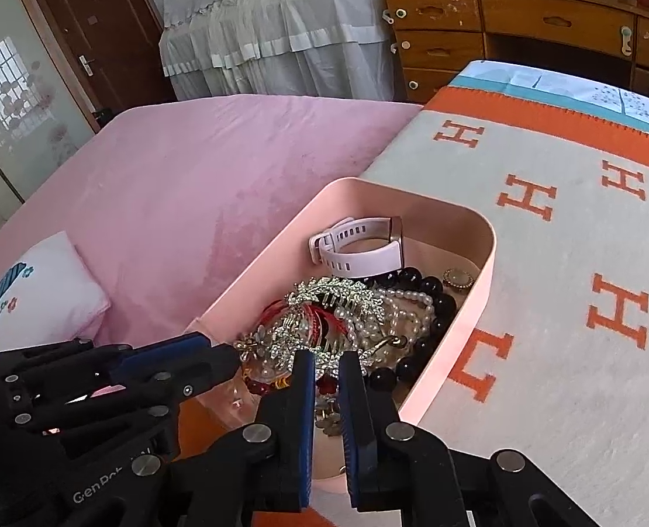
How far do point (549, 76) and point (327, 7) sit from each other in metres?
1.008

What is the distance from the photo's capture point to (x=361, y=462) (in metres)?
0.070

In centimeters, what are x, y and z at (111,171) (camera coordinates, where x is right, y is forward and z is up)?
(-68.0, 97.6, 30.1)

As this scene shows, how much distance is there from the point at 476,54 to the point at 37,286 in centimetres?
134.4

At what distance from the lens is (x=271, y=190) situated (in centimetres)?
59.4

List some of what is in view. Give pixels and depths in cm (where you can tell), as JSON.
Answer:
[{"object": "silver leaf brooch", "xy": [337, 295], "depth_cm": 21.1}, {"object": "pink tray", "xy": [459, 342]}, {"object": "white pillow", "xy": [38, 289], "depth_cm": 44.6}, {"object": "pale pink watch", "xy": [359, 248]}]

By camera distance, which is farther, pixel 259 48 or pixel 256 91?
pixel 256 91

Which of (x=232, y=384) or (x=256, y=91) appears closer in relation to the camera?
(x=232, y=384)

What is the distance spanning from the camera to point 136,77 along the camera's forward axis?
2528 millimetres

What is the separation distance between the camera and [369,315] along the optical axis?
0.682 ft

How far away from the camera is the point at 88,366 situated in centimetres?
13.3

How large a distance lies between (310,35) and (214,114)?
22.89 inches

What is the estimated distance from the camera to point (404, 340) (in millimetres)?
193

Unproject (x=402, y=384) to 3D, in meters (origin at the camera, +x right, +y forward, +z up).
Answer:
(0.042, 0.181, -0.064)

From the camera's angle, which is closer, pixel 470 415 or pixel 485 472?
pixel 485 472

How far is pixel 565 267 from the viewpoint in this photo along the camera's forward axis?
20.2 cm

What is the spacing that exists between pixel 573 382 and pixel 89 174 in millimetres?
1410

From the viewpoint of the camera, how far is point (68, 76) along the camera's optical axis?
6.526ft
